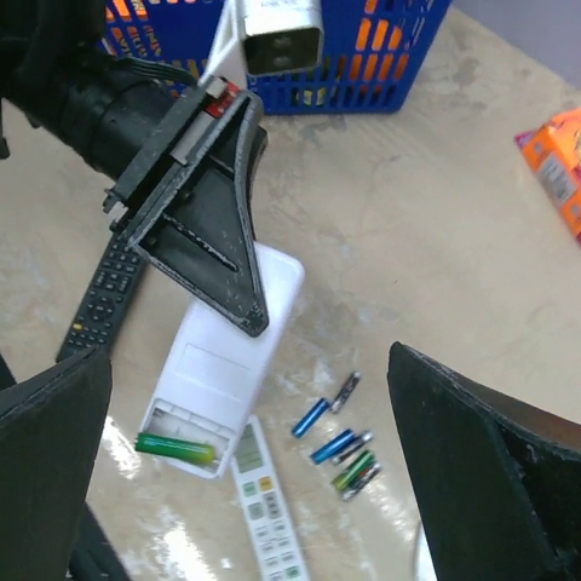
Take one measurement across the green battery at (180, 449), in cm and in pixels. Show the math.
Actual size ≈ 4.3 cm
Endpoints: (136, 441), (214, 456)
Size in the image = √((214 - 136)² + (456 - 441)²) = 79 px
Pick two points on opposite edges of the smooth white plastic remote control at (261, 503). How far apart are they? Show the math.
Actual size ≈ 3.5 cm
Endpoints: (243, 509), (284, 496)
Size in the image = √((284 - 243)² + (509 - 496)²) = 43 px
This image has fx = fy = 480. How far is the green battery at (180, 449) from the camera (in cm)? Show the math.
Depth = focal length × actual size / size in the image = 480 × 4.3 / 79 = 26.1 cm
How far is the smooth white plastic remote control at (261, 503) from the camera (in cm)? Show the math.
Depth = focal length × actual size / size in the image = 480 × 3.5 / 43 = 39.1 cm
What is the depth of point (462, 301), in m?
0.466
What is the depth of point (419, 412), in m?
0.120
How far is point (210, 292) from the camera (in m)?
0.249
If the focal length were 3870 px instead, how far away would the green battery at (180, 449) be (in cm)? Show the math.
Depth = focal length × actual size / size in the image = 3870 × 4.3 / 79 = 210.6 cm
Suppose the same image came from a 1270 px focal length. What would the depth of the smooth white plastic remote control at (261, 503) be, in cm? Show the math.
Depth = focal length × actual size / size in the image = 1270 × 3.5 / 43 = 103.4 cm
